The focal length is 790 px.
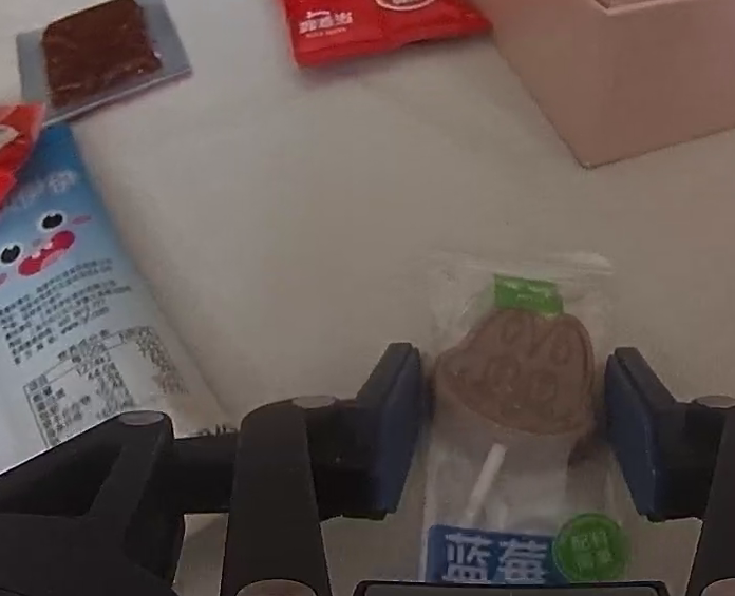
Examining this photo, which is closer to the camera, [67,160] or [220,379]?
[220,379]

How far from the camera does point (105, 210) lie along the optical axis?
7.93 inches

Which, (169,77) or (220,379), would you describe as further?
(169,77)

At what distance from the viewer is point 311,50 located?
0.24 metres

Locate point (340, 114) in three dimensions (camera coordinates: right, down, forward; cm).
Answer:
(-0.8, -5.3, 22.8)

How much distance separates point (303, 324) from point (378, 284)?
0.81 inches

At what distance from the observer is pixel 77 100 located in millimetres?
247

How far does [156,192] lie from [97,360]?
6.7cm

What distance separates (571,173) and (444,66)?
0.196 feet

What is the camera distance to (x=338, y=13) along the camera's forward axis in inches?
9.71

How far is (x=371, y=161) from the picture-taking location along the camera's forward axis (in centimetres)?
21.5

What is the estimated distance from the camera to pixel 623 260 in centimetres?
18.5

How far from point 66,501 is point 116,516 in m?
0.01

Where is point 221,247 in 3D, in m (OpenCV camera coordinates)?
(-0.038, -0.012, 0.201)

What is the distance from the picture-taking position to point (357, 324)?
0.18m

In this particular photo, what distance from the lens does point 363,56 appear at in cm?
24.5

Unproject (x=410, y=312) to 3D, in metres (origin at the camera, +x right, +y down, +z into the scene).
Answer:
(0.010, 0.003, 0.183)

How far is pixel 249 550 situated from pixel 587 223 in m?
0.14

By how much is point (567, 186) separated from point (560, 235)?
0.057ft

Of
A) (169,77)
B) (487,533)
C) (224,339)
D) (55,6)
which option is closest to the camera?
(487,533)

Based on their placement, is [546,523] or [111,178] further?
[111,178]

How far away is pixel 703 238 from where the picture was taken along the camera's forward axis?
0.18 metres

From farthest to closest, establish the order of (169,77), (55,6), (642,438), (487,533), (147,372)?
1. (55,6)
2. (169,77)
3. (147,372)
4. (487,533)
5. (642,438)
